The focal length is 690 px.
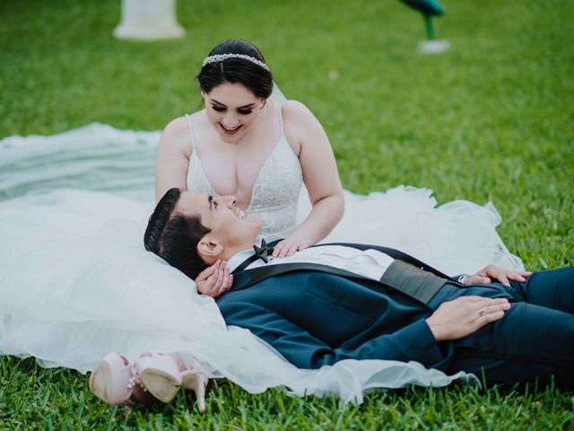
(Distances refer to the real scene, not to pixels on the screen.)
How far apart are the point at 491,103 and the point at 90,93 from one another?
5.03m

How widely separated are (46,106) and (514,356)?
7122mm

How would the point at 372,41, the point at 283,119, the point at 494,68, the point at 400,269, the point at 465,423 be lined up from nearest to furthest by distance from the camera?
the point at 465,423 < the point at 400,269 < the point at 283,119 < the point at 494,68 < the point at 372,41

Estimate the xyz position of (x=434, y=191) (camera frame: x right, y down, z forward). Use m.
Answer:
(1.16, -0.19, 5.48)

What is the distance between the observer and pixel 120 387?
272 centimetres

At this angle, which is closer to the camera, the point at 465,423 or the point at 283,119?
the point at 465,423

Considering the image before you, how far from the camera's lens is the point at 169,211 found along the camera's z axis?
3.38 m

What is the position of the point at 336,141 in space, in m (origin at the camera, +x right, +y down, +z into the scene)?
(0.50, -0.74, 6.98)

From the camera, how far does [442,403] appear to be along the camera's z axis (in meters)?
2.79

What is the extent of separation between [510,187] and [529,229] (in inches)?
33.2

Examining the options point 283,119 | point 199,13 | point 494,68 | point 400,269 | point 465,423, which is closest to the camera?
point 465,423

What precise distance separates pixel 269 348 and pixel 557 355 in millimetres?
1191

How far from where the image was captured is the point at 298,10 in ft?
47.5

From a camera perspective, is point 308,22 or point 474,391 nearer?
point 474,391

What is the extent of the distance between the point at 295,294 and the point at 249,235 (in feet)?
1.58

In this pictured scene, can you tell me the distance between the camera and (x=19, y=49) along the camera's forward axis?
1157 centimetres

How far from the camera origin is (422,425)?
266 centimetres

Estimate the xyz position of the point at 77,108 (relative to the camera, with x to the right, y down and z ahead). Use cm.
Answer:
(-254, -130, 844)

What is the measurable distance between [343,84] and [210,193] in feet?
18.0

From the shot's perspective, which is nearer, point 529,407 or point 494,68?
point 529,407

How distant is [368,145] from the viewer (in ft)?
22.2

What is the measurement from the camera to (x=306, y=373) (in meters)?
2.96

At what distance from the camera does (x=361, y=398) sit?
2.77 metres
